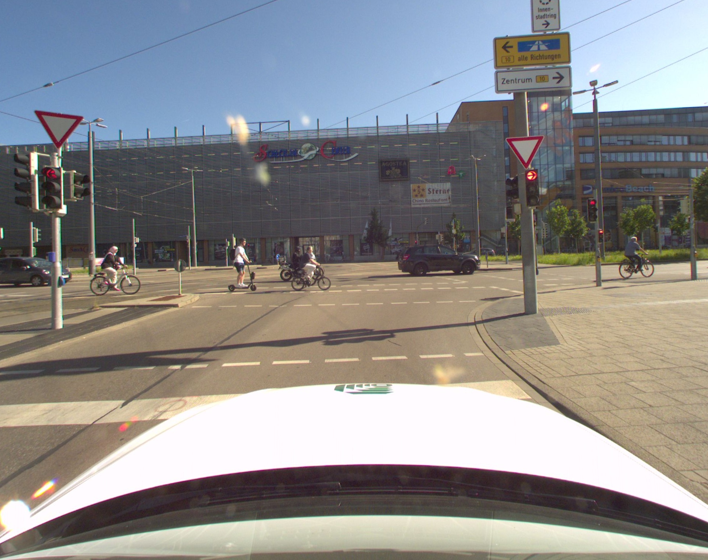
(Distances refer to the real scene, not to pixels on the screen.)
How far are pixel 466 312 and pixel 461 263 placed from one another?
37.1 feet

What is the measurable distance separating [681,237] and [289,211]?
2935 inches

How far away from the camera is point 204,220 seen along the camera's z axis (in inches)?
2512

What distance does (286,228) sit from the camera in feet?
208

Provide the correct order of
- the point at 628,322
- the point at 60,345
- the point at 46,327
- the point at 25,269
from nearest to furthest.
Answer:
the point at 60,345 < the point at 628,322 < the point at 46,327 < the point at 25,269

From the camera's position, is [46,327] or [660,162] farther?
[660,162]

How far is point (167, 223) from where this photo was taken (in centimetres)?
6464

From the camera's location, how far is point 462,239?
203 ft

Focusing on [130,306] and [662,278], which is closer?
[130,306]

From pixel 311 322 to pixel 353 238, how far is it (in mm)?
55929

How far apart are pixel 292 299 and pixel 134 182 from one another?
6764cm

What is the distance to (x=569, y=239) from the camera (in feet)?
215

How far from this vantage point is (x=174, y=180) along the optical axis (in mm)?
63837

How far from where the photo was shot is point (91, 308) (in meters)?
9.94

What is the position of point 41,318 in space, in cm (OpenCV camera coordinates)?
(-734, 88, 855)

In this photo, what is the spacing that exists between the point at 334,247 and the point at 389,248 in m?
9.81

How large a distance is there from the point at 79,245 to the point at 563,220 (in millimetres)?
80159

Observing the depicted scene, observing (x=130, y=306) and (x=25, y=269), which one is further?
(x=25, y=269)

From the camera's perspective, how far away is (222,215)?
209 feet

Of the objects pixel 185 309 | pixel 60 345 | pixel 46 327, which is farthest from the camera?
pixel 185 309

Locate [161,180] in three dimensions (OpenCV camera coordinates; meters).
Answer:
(-35.22, -17.98, 63.91)

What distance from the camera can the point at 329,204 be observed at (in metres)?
62.3

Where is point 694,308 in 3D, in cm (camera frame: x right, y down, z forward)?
(711, 57, 738)
